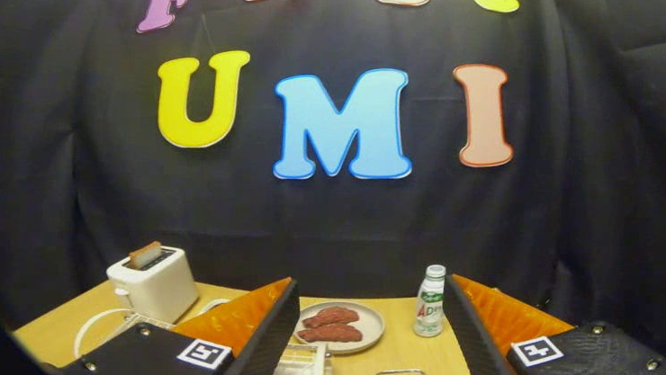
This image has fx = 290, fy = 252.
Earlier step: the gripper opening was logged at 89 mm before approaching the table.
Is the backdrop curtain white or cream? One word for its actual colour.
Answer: Black
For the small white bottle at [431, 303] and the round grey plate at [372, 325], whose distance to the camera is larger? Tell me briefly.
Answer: It's the round grey plate.
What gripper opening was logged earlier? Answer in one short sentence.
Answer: The gripper opening was logged at 89 mm.
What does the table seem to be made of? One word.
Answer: Wood
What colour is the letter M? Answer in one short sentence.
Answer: The letter M is light blue with a darker blue edge.
